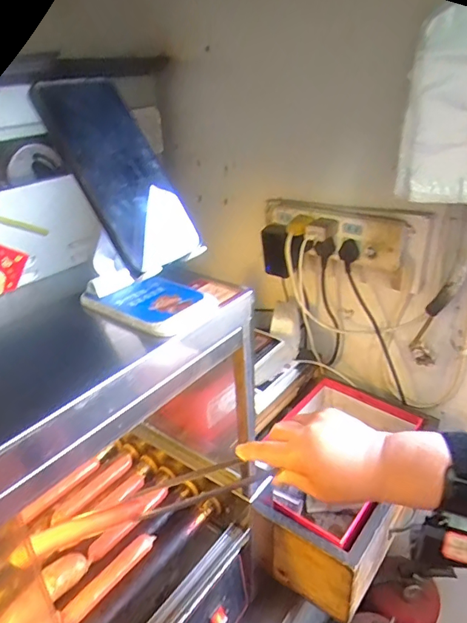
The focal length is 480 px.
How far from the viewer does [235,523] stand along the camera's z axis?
591mm

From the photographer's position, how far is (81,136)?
353 millimetres

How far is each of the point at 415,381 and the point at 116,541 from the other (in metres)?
0.579

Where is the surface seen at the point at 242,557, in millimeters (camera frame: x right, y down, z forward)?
(11, 315, 609)

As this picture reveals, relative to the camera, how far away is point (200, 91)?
863 millimetres

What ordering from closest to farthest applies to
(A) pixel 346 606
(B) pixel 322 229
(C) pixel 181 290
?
(C) pixel 181 290 → (A) pixel 346 606 → (B) pixel 322 229

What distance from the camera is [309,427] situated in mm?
425

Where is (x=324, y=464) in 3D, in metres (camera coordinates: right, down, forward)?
(0.078, 0.131, 0.408)

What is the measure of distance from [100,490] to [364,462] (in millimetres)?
357

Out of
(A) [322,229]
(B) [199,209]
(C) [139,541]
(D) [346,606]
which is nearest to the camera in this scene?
(C) [139,541]

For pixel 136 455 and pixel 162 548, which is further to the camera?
pixel 136 455

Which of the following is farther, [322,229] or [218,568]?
[322,229]

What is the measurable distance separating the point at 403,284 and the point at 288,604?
50.9 cm

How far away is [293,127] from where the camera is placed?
769 millimetres

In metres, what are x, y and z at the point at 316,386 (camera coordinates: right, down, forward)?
(0.157, 0.142, 0.899)

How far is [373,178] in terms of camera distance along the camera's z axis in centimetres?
74.6

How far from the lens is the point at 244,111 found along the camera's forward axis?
2.676ft

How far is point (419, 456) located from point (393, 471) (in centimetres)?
2.4

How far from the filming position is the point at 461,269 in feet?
2.274

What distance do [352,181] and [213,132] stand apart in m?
0.281

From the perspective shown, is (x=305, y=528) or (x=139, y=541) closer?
(x=139, y=541)

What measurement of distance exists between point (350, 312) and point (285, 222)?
0.715 feet

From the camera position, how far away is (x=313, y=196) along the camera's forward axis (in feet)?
2.810
